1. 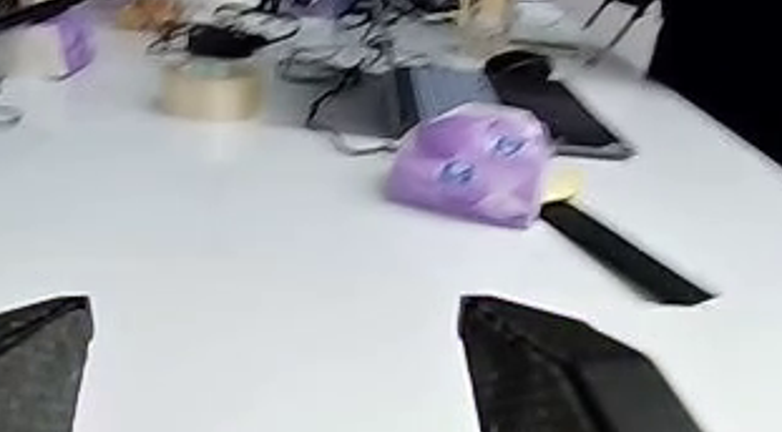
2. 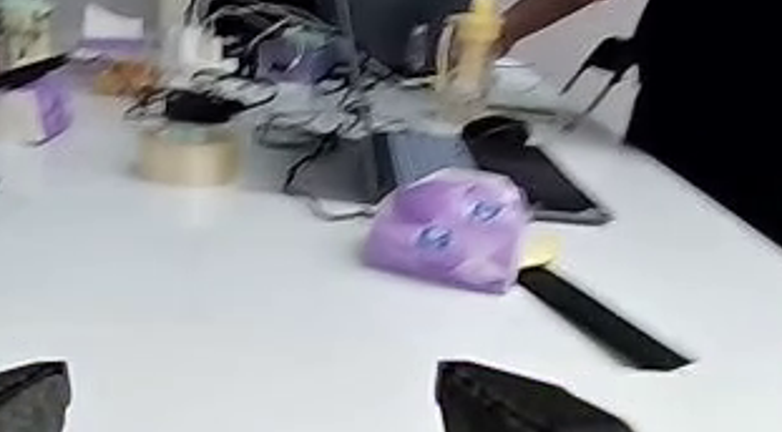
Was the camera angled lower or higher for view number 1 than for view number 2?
Lower
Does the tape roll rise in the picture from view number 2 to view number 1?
Yes
